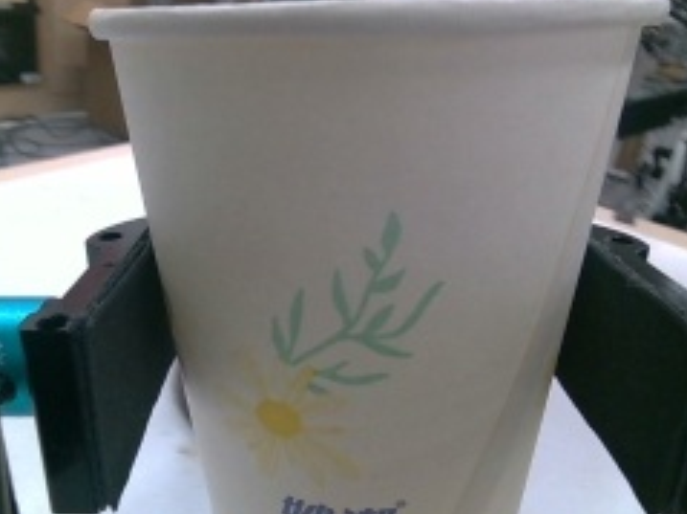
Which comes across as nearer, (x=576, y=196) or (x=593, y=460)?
(x=576, y=196)

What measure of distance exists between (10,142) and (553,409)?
2.53m

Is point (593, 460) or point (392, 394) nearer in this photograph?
point (392, 394)

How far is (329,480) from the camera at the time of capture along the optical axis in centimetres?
7.1

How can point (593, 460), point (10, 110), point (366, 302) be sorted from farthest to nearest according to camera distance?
point (10, 110) → point (593, 460) → point (366, 302)

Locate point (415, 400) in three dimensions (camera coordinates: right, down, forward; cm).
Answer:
(0.8, 1.5, 6.8)

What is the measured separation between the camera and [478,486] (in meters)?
0.08

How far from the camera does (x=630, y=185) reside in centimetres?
326.1

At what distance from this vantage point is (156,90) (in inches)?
2.45

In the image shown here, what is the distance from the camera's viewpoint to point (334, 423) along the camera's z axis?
2.68 inches

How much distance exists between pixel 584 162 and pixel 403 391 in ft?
0.10

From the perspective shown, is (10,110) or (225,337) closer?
(225,337)

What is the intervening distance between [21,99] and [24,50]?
7.92 inches

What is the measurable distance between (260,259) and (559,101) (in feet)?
0.11

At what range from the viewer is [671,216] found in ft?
6.04

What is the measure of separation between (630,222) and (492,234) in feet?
2.21

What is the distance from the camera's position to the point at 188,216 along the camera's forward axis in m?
0.07

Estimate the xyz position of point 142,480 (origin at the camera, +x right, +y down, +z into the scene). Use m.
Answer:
(-0.076, 0.084, 0.229)

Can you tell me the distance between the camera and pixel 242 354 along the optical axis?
0.07 m

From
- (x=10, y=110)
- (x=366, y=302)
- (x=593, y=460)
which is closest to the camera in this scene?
(x=366, y=302)

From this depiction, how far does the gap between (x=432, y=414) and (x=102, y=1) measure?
9.601 feet

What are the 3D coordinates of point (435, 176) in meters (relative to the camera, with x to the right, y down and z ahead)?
(0.008, -0.007, 0.058)

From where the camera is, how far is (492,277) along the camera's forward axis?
0.215 ft
